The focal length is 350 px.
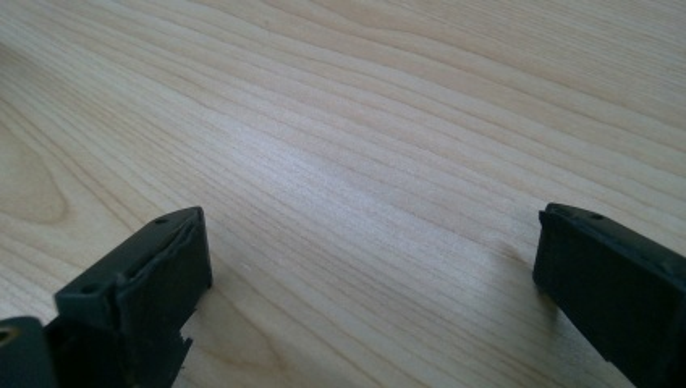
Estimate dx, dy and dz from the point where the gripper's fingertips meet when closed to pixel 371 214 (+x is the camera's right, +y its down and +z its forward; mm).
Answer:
(0, 0, -2)

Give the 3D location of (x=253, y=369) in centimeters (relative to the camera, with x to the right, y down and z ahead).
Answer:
(-2.3, 4.6, 9.2)

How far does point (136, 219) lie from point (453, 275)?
9.9 cm

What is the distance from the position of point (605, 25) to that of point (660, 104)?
0.044 metres

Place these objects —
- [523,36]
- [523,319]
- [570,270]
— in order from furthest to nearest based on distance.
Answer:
[523,36] > [523,319] > [570,270]

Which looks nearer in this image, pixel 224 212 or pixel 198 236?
pixel 198 236

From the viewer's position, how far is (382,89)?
134 millimetres

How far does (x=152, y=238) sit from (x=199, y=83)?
0.087 metres

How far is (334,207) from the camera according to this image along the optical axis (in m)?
0.112

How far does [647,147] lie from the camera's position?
0.394ft

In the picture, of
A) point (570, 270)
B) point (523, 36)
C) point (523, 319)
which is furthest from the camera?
point (523, 36)

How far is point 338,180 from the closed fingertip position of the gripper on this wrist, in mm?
15

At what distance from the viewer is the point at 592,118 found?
0.415 feet

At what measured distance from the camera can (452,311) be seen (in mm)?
98

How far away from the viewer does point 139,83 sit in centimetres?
13.7

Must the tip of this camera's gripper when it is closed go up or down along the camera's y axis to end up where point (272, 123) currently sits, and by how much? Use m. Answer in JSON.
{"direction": "up", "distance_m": 0.032}

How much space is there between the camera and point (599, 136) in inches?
4.83

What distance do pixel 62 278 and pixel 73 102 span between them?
0.228 feet

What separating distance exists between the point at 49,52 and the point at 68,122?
0.041 meters

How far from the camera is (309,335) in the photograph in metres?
0.095

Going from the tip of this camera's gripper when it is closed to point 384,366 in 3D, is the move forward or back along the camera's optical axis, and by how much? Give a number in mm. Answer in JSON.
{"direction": "back", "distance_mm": 20}

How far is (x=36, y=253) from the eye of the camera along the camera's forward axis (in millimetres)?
106

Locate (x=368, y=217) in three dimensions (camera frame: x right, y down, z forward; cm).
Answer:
(0.8, 0.7, 11.0)

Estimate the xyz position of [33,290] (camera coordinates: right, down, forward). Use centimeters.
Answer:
(-8.9, 2.8, 10.1)

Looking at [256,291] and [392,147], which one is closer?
[256,291]

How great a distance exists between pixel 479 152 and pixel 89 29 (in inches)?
6.65

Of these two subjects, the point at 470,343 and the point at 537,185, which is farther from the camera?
the point at 537,185
